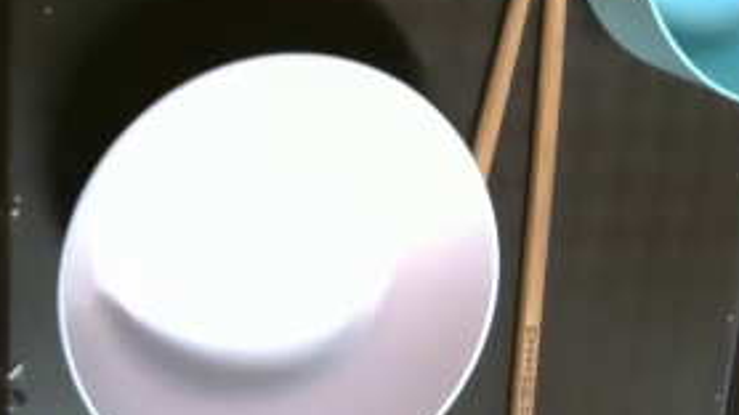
Question: quick check: the surface at x=325, y=339 or the surface at x=22, y=238 closer to cam? Tell me briefly.
Answer: The surface at x=22, y=238, by the look of it.

Question: From where the camera stands, is the surface at x=657, y=277 or the surface at x=413, y=376 closer? Answer in a sentence.
Answer: The nearer one is the surface at x=413, y=376.

Question: So how far is the surface at x=354, y=277 from the surface at x=190, y=315? Use centimetres. Round it. Answer in a sentence.
Answer: It comes to 5cm.

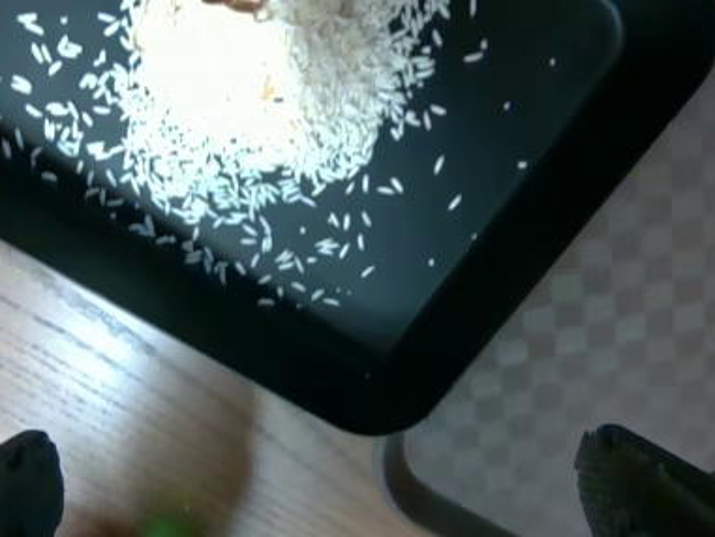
Question: quick check: the surface at x=175, y=68 or the surface at x=699, y=168 closer to cam? Tell me briefly.
Answer: The surface at x=175, y=68, by the look of it.

Question: From where the camera stands, is the surface at x=34, y=181 or the surface at x=12, y=432 closer? Answer in a sentence.
Answer: The nearer one is the surface at x=34, y=181.

Question: So how far is the surface at x=415, y=404 from the surface at x=699, y=168? Use centimetres. Round it. Answer in a sentence.
Answer: It comes to 14cm.

